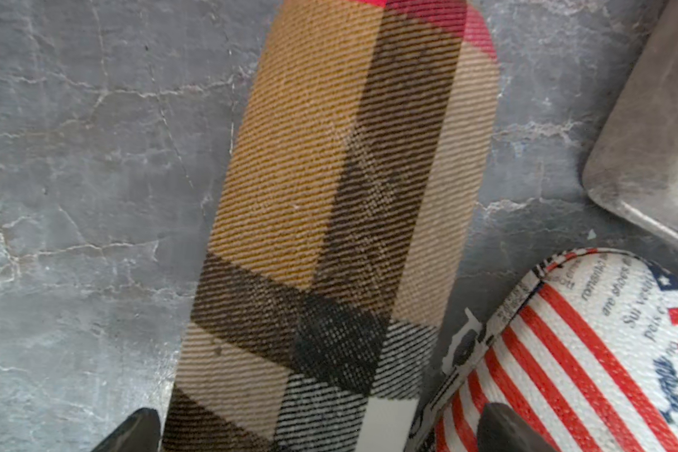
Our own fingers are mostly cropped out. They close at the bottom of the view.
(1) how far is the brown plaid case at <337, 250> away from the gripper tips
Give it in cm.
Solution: My estimate: 4.8 cm.
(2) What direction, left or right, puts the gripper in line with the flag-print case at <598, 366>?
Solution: That's right.
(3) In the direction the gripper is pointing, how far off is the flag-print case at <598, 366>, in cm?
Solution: 0.6 cm ahead.
